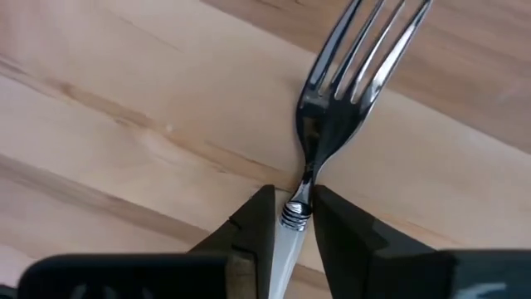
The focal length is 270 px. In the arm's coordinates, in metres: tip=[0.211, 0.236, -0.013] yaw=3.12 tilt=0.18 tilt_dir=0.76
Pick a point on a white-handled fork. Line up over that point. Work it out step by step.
White-handled fork: at (319, 142)
Where the gripper would land: (297, 195)
Gap right in the picture ≈ 0.006 m
Gap up in the picture ≈ 0.027 m
Picture right, in the arm's axes = (cos(yaw), sin(yaw)) = (cos(3.12), sin(3.12)) = (-1.000, 0.022)
Picture up, in the arm's axes = (-sin(yaw), cos(yaw)) = (-0.022, -1.000)
Move = gap right · picture right + gap up · picture up = 0.006 · (-1.000, 0.022) + 0.027 · (-0.022, -1.000) = (-0.007, -0.027) m
Goal = tip + move = (0.211, 0.236) + (-0.007, -0.027) = (0.204, 0.209) m
Distance to move = √((-0.007)² + (-0.027)²) = 0.028 m
Lined up already (within 0.02 m)? 0.028 ≥ 0.02, so no
